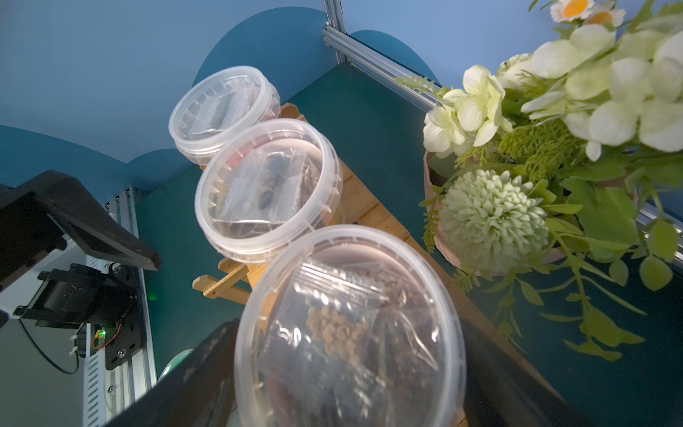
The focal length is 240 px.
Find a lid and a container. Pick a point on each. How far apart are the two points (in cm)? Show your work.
Lid: pixel (269, 189), depth ≈ 11.2 cm
Container: pixel (233, 100), depth ≈ 15.2 cm
Difference in the image plane ≈ 6.5 cm
Depth difference = 15.2 - 11.2 = 4.0 cm
Total distance = √(difference in the image plane² + depth difference²) = √(6.5² + 4.0²) = 7.6 cm
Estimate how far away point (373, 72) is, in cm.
62.6
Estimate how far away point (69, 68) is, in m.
0.461
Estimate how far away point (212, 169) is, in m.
0.118
